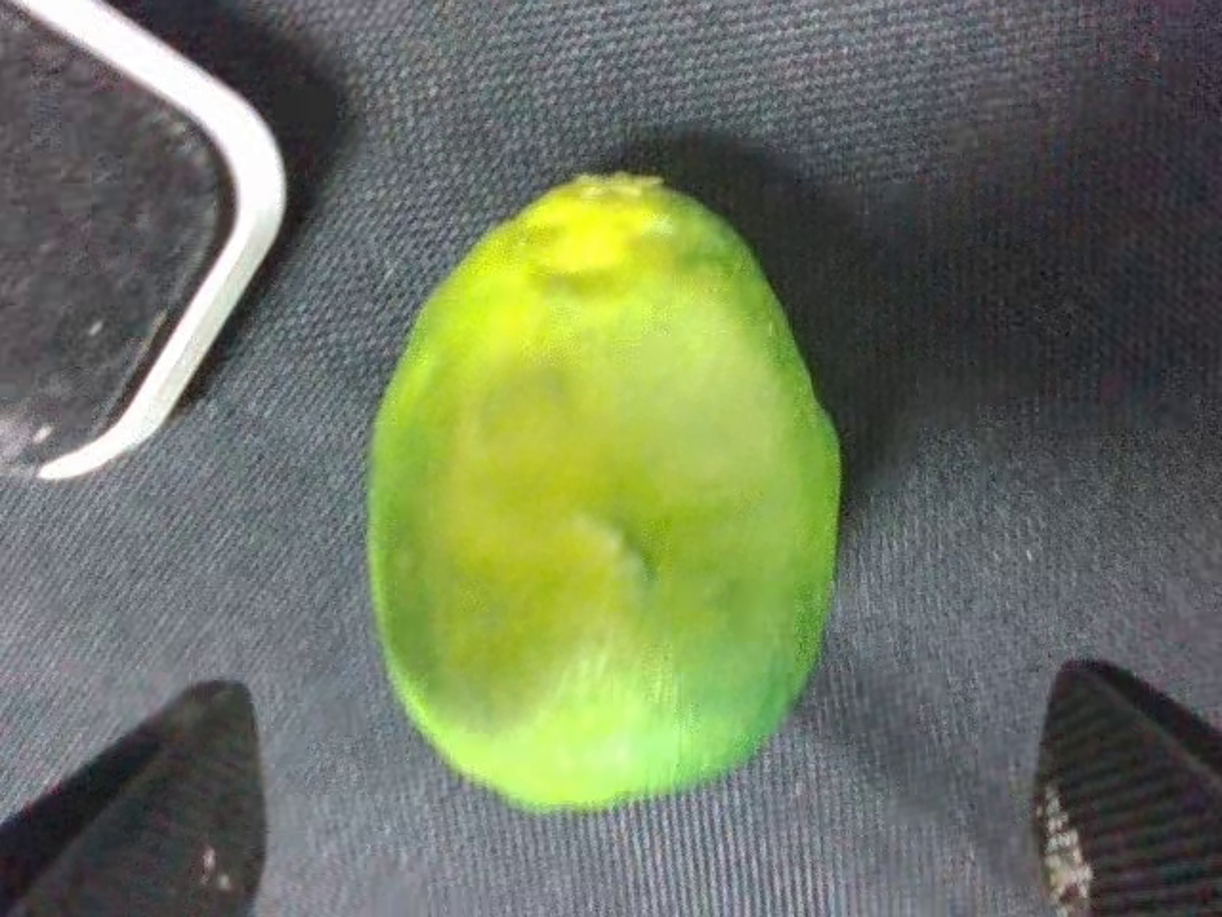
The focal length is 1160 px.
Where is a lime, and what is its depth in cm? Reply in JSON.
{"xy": [606, 497], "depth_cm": 12.9}
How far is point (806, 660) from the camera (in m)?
0.148
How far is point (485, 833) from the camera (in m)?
0.201
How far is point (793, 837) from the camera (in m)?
0.204
